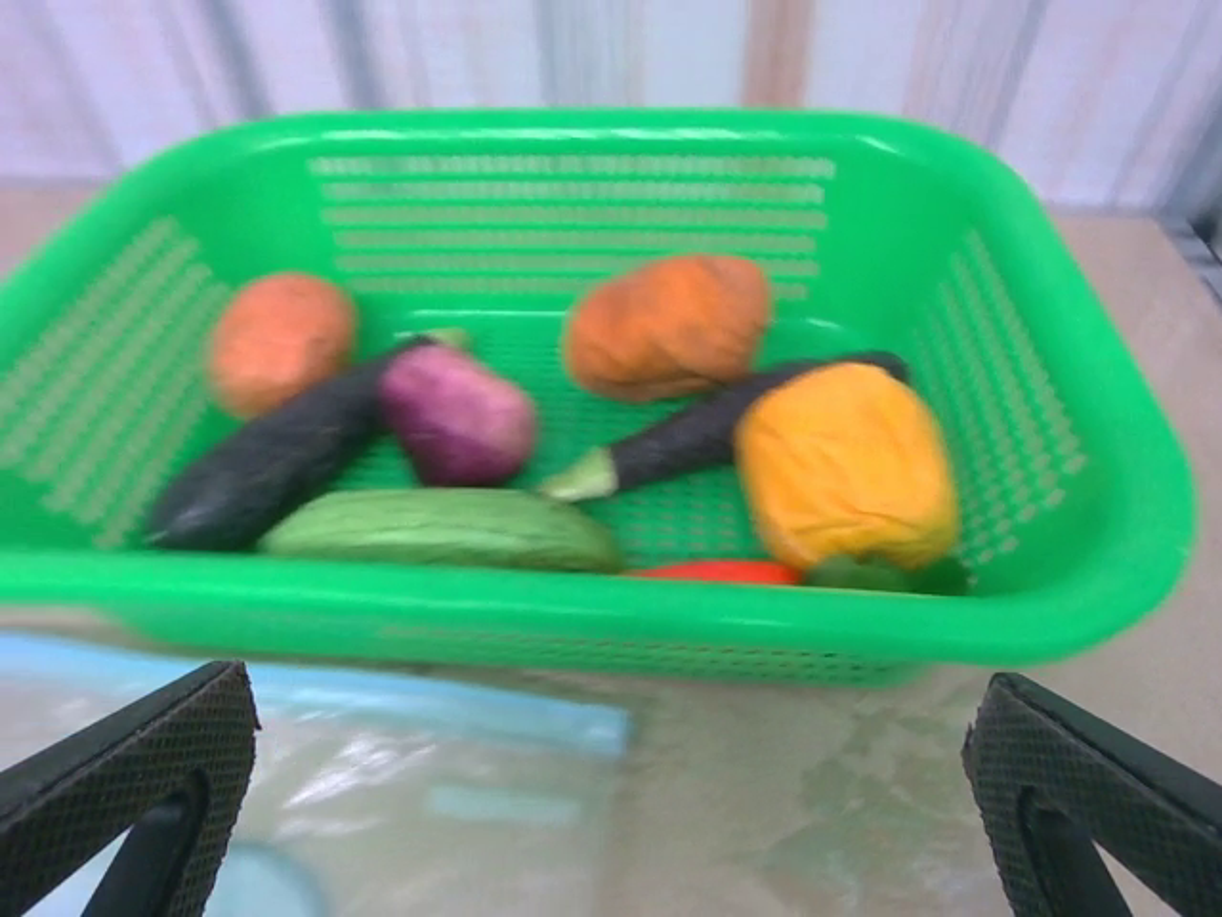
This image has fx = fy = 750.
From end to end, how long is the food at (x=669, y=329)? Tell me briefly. 0.09 metres or so.
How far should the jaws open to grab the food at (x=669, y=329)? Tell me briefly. Roughly 0.06 metres.
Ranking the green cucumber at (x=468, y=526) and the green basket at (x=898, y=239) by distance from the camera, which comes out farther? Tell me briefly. Probably the green basket.
